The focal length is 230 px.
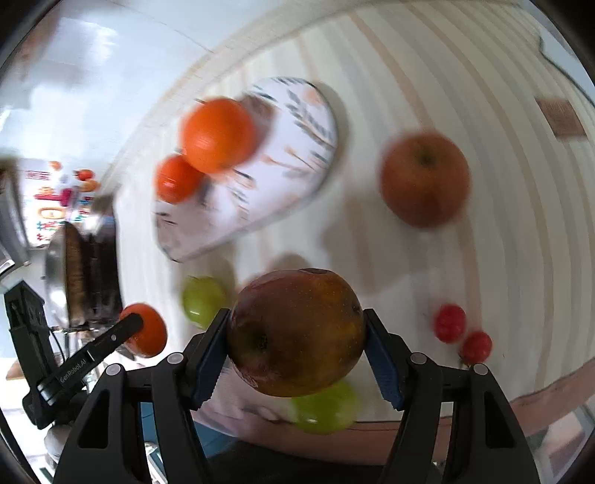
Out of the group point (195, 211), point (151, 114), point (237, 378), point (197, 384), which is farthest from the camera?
point (151, 114)

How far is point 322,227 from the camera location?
20.0 cm

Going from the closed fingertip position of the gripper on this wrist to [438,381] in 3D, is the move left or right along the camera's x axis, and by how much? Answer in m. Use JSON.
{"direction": "right", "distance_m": 0.044}

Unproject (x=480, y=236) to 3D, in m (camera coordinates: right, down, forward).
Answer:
(0.143, -0.013, 0.136)

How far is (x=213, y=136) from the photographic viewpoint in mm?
171

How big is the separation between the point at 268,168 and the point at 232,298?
145 millimetres

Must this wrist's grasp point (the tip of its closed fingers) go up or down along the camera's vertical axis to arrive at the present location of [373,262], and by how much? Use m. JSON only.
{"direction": "up", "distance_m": 0.029}

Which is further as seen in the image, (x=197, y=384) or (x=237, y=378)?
(x=237, y=378)

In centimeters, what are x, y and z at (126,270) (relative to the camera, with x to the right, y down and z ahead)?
(-37.8, 3.9, 41.2)

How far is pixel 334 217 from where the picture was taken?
0.20 meters

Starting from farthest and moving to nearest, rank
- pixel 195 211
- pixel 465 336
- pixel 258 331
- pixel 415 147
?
1. pixel 195 211
2. pixel 465 336
3. pixel 415 147
4. pixel 258 331

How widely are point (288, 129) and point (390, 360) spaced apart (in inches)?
8.44

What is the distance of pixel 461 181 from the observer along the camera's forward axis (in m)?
0.10

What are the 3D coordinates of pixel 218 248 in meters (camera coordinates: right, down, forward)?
(-0.092, -0.005, 0.261)

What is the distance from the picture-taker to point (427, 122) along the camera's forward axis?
152 millimetres

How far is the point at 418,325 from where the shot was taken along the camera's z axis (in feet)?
0.52

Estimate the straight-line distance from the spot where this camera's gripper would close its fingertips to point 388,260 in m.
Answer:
0.09

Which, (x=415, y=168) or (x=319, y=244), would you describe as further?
(x=319, y=244)

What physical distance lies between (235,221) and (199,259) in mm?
90

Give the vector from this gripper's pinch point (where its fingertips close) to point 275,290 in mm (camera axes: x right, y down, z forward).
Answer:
(-9, -22, -40)

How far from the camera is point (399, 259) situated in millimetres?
169

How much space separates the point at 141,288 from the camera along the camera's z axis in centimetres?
37.3

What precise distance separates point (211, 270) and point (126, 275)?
31.2 cm

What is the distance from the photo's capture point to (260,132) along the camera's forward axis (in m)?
0.22

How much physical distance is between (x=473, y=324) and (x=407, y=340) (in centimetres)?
5.9

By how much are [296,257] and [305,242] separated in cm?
1.6
